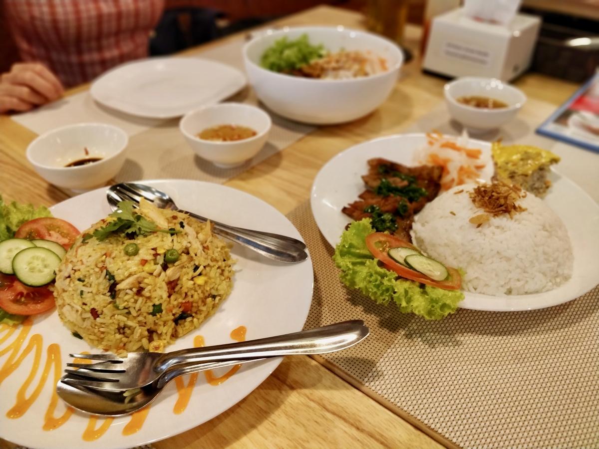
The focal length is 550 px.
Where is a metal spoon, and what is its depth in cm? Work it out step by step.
Location: (152, 389)
Opposite edges: (66, 401), (368, 329)
Size in the image = √((368 - 66)² + (401 - 329)²) = 310 px
Real size ≈ 19.1 cm
Distance = focal length × real size / size in the image = 550 × 19.1 / 310 = 33.9 cm
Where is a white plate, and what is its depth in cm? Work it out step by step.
Location: (166, 86)
Opposite edges: (91, 92), (244, 79)
Size in the image = √((244 - 91)² + (92 - 79)²) = 154 px
Real size ≈ 18.4 cm
Distance = focal length × real size / size in the image = 550 × 18.4 / 154 = 65.7 cm
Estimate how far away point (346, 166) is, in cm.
50.2
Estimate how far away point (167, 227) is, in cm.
39.6
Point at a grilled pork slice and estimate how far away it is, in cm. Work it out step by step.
Location: (394, 194)
Opposite edges: (345, 213), (442, 173)
Size in the image = √((442 - 345)² + (213 - 173)²) = 105 px
Real size ≈ 9.2 cm
Distance = focal length × real size / size in the image = 550 × 9.2 / 105 = 48.2 cm
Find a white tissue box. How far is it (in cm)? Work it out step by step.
Location: (480, 46)
Opposite edges: (426, 48), (535, 41)
Size in the image = √((535 - 426)² + (48 - 41)²) = 109 px
Real size ≈ 13.4 cm
Distance = focal length × real size / size in the image = 550 × 13.4 / 109 = 67.6 cm
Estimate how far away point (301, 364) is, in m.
0.376
